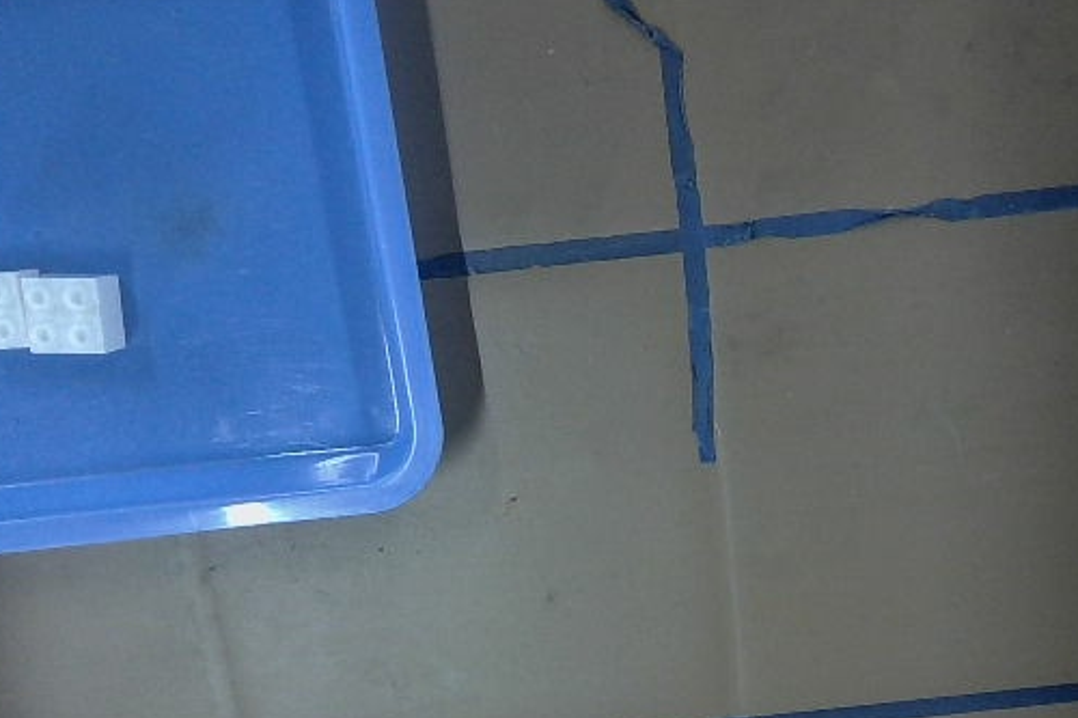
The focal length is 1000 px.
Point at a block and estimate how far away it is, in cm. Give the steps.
Location: (70, 309)
Edges: (73, 277), (73, 352)
Size in the image = 352 - 277 = 75 px
Actual size ≈ 3.2 cm
Depth = focal length × actual size / size in the image = 1000 × 3.2 / 75 = 42.7 cm
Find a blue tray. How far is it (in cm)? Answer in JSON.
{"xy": [180, 126], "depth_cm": 42.2}
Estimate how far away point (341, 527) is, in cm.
46.9
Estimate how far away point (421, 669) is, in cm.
48.8
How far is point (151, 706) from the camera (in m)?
0.491
